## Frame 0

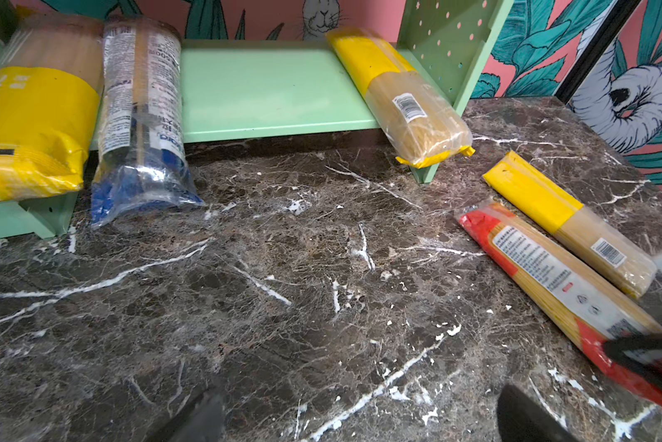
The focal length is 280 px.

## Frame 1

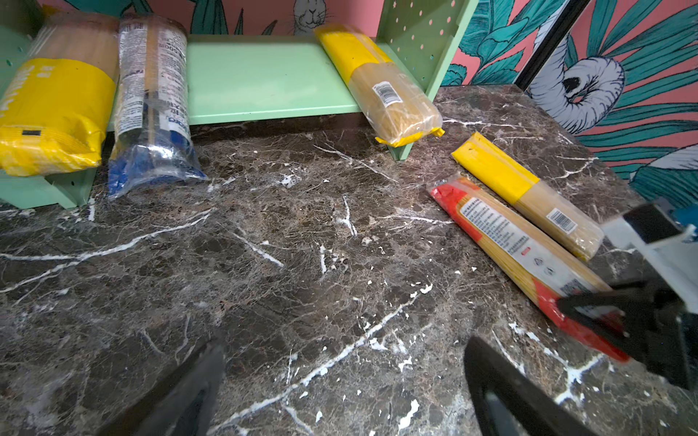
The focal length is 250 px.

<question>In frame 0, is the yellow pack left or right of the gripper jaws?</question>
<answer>left</answer>
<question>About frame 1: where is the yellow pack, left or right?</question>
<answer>left</answer>
